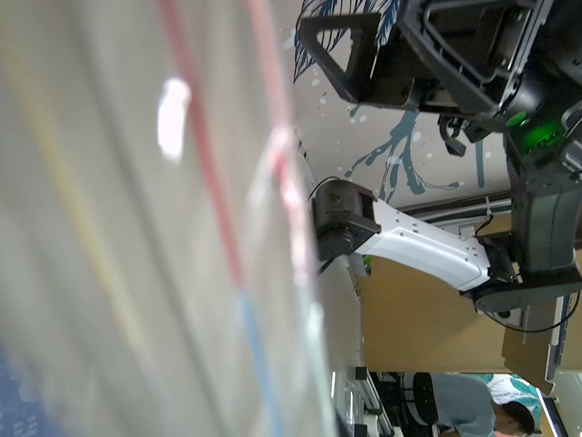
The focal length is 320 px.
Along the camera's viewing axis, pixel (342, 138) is 70.8 cm out.
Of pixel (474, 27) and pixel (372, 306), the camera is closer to pixel (474, 27).
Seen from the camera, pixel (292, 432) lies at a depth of 27.1 cm.
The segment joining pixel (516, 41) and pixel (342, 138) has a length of 53.0 cm.
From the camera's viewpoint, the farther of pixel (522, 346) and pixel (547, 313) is pixel (522, 346).
